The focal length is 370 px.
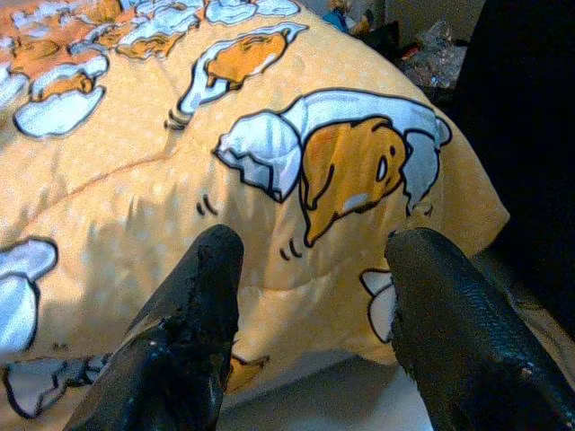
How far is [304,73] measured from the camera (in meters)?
0.479

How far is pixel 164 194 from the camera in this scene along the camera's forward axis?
0.399 m

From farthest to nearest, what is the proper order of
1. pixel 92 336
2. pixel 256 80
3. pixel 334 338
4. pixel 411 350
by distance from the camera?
1. pixel 334 338
2. pixel 256 80
3. pixel 92 336
4. pixel 411 350

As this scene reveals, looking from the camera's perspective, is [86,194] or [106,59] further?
[106,59]

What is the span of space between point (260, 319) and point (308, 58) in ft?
1.169

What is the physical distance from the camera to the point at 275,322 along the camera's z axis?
47.2 cm

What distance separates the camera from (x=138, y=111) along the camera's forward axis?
1.625ft

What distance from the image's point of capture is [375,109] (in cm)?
44.4

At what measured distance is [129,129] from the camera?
1.548 feet

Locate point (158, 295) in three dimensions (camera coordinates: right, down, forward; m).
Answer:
(-0.025, 0.016, 0.071)

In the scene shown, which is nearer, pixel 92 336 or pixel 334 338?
pixel 92 336

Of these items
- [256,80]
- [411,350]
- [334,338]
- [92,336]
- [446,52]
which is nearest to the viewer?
[411,350]

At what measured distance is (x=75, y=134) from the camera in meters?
0.492

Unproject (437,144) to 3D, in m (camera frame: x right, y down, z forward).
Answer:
(0.206, -0.093, 0.495)

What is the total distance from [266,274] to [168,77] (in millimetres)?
326

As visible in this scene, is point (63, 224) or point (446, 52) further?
point (446, 52)

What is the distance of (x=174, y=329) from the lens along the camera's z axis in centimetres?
6.2

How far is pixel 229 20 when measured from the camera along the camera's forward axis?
682mm

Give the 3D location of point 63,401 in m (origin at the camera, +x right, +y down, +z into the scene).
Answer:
(-0.282, 0.240, 0.469)

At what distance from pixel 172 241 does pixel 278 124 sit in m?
0.178

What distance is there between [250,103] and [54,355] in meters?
0.350

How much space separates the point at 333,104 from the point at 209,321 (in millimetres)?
403

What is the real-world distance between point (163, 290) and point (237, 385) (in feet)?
1.604
